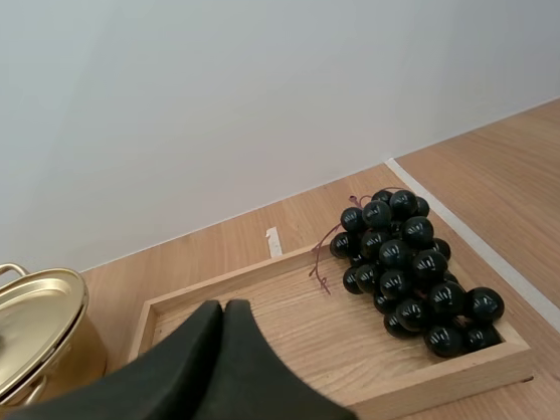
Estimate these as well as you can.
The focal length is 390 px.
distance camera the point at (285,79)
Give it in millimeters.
430 mm.

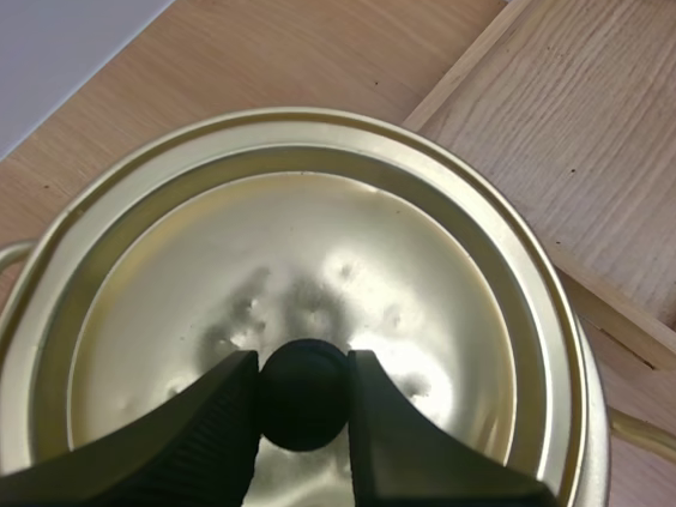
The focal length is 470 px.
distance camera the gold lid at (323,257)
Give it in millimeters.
148 mm.

